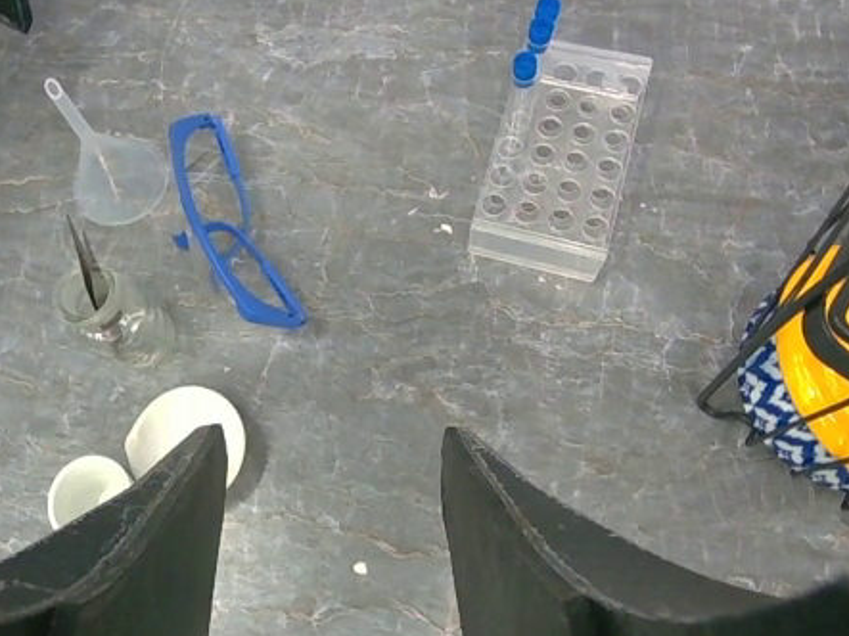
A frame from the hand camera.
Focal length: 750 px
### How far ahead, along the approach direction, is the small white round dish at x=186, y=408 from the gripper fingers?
about 15.9 cm

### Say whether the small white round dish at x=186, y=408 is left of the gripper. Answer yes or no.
yes

